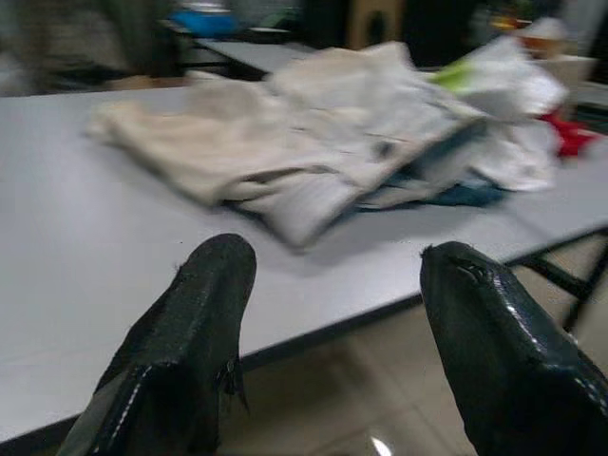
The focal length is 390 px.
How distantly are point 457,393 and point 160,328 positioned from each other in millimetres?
61

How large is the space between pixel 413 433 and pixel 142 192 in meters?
0.860

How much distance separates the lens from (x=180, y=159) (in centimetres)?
40.4

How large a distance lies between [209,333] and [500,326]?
5.0cm

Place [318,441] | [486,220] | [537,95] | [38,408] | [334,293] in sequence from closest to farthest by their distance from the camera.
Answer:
1. [38,408]
2. [334,293]
3. [486,220]
4. [537,95]
5. [318,441]

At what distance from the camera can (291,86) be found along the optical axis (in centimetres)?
49.9

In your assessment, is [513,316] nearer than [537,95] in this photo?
Yes

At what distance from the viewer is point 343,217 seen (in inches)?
14.57

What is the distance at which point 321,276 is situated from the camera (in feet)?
0.973

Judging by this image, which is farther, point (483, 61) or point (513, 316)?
point (483, 61)

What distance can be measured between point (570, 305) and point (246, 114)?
2.328 ft

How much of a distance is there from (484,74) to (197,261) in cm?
56.2

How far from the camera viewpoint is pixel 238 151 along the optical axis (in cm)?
44.3

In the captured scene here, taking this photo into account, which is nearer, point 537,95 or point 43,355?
point 43,355

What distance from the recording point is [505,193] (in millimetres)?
419

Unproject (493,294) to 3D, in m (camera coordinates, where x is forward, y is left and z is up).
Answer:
(0.070, -0.034, -0.012)

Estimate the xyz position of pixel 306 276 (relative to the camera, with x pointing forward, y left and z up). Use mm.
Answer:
(296, 0, -36)

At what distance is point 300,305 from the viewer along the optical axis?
0.271 m

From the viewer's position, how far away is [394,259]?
1.044 feet

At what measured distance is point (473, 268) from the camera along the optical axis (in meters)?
0.078

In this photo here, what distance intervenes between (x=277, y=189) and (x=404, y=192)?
129 millimetres

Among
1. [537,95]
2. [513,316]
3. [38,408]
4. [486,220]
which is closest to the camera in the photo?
[513,316]

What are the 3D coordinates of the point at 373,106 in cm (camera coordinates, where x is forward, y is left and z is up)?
(39.5, -6.9, 12.7)
